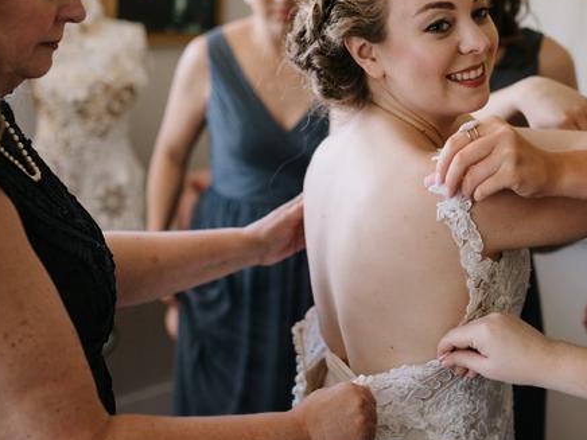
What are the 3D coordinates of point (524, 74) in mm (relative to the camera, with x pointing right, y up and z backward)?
(515, 325, -2261)

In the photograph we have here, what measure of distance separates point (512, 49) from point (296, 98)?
2.13 ft

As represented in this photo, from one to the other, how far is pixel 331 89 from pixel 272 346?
4.14ft

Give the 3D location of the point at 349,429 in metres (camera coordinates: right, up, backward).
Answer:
(0.07, -0.28, -1.38)

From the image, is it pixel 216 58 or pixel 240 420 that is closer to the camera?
pixel 240 420

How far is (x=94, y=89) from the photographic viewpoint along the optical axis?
10.1ft

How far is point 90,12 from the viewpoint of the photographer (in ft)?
10.4

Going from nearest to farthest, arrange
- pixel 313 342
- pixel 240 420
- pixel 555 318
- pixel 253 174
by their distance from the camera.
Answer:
pixel 240 420 < pixel 313 342 < pixel 253 174 < pixel 555 318

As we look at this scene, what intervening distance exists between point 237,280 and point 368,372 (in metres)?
1.22

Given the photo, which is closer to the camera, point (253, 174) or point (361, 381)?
point (361, 381)

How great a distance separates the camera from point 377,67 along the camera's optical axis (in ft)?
5.02

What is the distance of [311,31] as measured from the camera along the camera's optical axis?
157 centimetres

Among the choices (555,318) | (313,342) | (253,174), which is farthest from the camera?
(555,318)

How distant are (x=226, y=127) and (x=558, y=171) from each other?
4.85ft

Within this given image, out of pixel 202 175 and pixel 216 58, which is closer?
pixel 216 58

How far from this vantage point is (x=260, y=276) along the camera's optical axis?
2.70 meters

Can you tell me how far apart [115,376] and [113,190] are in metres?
0.91

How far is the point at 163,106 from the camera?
3808mm

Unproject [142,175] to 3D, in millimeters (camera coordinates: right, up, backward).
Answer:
(-476, 141, -3316)

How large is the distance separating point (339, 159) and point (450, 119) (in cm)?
19

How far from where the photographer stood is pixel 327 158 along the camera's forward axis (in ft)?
5.28

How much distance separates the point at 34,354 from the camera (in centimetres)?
113

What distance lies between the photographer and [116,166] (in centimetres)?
322
